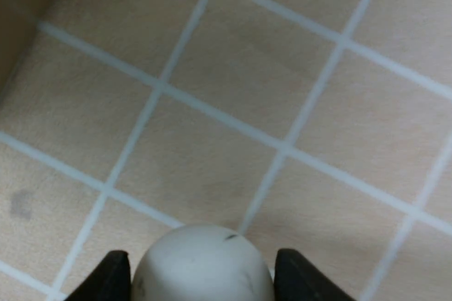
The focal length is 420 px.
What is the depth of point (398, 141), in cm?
14.1
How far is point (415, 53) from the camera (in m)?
0.140
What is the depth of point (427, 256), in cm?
14.2
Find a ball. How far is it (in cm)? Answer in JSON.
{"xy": [202, 284], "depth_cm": 9.8}
